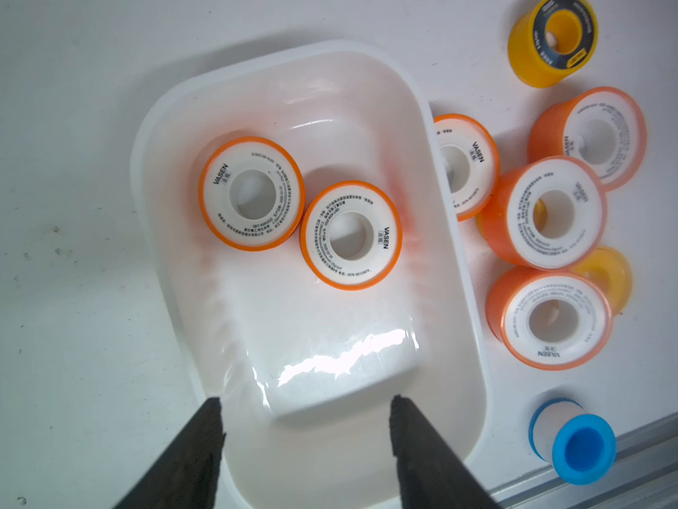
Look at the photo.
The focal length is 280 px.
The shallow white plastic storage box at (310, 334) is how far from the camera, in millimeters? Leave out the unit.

220

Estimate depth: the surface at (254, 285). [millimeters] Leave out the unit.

210

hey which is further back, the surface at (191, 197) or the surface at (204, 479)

surface at (191, 197)

